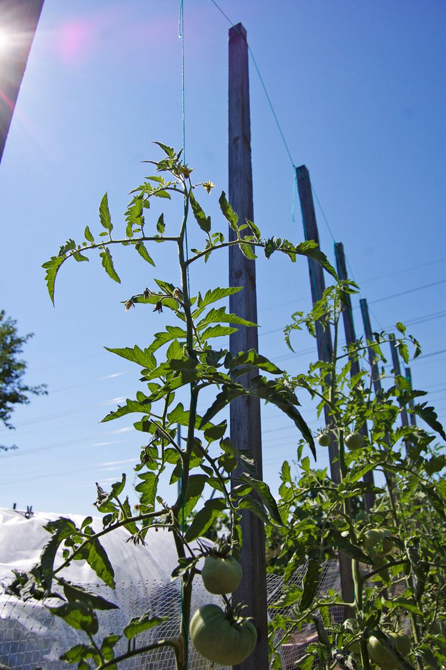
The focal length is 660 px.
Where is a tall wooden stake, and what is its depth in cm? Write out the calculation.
Location: (323, 346)
Edges: (302, 166), (349, 601)
Size in the image = √((349 − 302)² + (601 − 166)²) = 438 px
Physical size ≈ 148.9 cm
Distance = focal length × physical size ÷ size in the image = 660 × 148.9 ÷ 438 = 224.4 cm
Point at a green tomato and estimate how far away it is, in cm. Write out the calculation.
Location: (222, 636)
Edges: (190, 619), (252, 651)
Size in the image = √((252 − 190)² + (651 − 619)²) = 70 px
Physical size ≈ 8.1 cm
Distance = focal length × physical size ÷ size in the image = 660 × 8.1 ÷ 70 = 76.4 cm
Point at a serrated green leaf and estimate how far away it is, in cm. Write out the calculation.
Location: (53, 544)
Edges: (45, 586), (63, 517)
Size in the image = √((63 − 45)² + (586 − 517)²) = 71 px
Physical size ≈ 8.6 cm
Distance = focal length × physical size ÷ size in the image = 660 × 8.6 ÷ 71 = 79.9 cm
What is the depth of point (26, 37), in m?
0.906
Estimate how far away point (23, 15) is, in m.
0.900
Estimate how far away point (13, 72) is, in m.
0.903
